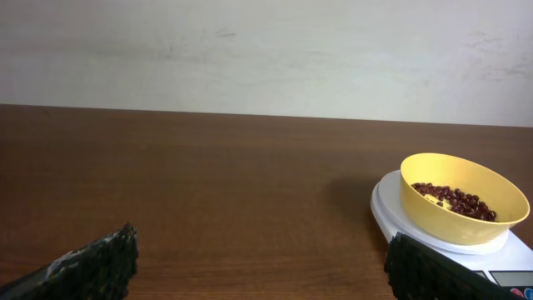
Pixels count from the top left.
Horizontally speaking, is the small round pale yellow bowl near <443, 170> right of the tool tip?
Yep

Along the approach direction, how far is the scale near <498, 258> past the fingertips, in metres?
That'd be 0.134 metres.

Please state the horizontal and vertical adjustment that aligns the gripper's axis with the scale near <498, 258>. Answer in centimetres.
It's 24.5 centimetres to the right and 15.4 centimetres down.

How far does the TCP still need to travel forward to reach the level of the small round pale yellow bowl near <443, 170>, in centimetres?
About 22.7 centimetres, forward only.

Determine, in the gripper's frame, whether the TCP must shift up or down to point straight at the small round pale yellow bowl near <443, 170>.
The gripper should go down.

